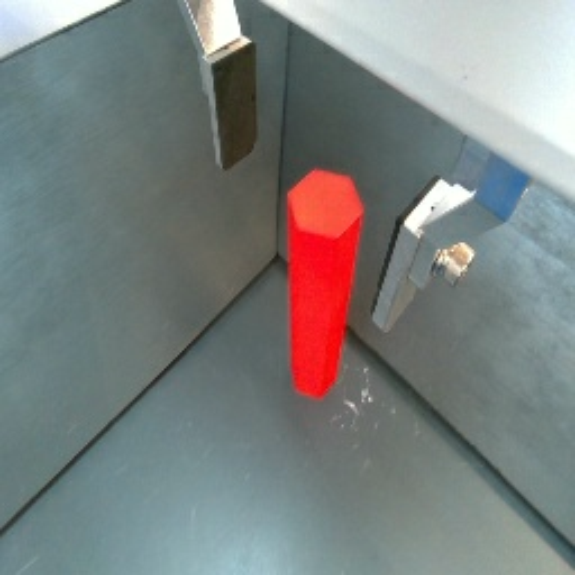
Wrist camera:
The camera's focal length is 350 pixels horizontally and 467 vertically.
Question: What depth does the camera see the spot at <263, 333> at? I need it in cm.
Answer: About 33.0 cm.

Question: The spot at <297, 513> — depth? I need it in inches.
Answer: Close to 10.2 in.

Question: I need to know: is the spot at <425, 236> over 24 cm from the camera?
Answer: no

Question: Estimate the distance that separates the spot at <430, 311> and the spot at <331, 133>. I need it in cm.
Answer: 15.2 cm or so.

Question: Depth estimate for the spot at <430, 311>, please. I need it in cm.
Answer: About 28.2 cm.

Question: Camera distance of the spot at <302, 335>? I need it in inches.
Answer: About 9.8 in.

